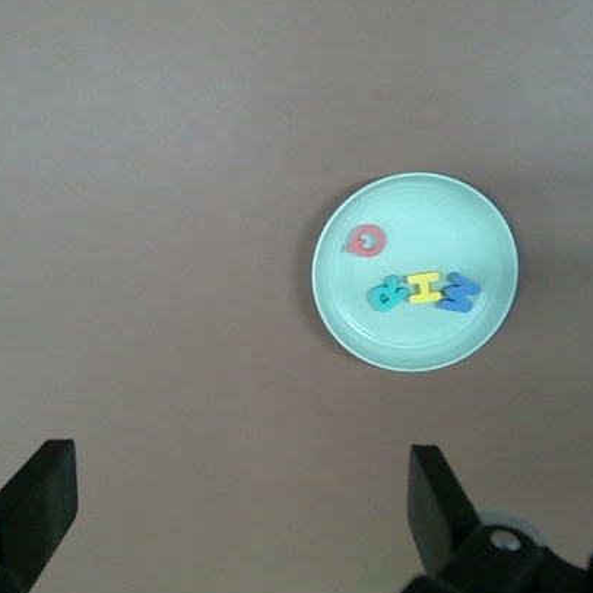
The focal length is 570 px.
Prompt: Estimate the distance between the fingertips and the mint plate at pixel (414, 342). Measure in inches.
Response: 17.7 in

